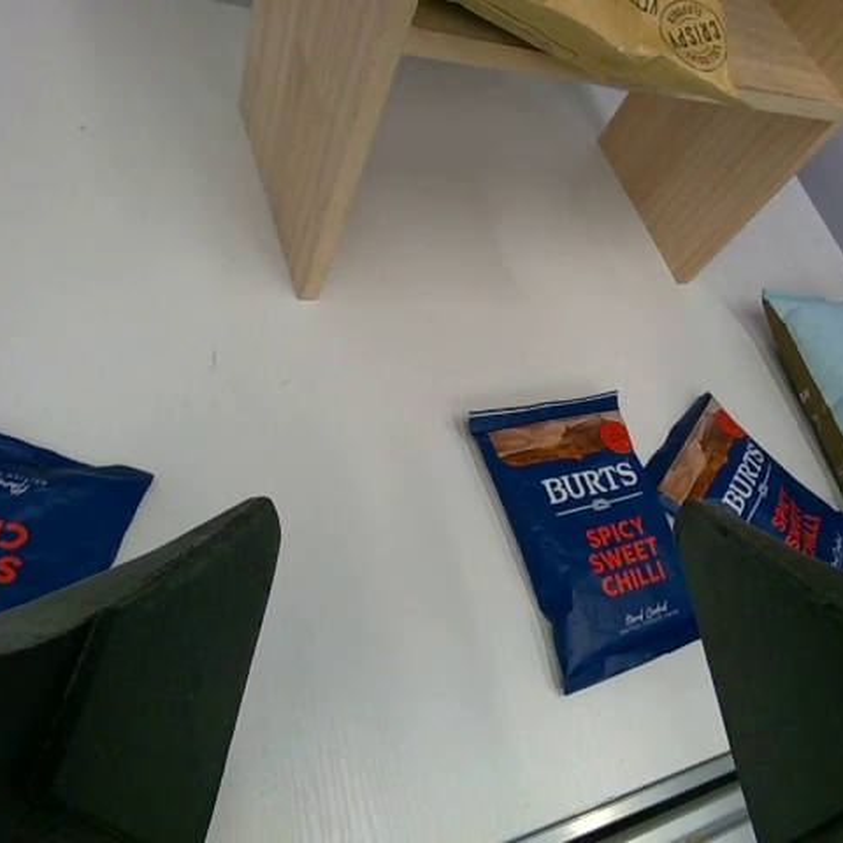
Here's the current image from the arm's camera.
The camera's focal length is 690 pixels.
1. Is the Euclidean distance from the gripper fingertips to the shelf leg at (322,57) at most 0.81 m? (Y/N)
Y
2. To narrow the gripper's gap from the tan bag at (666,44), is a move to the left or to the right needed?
right
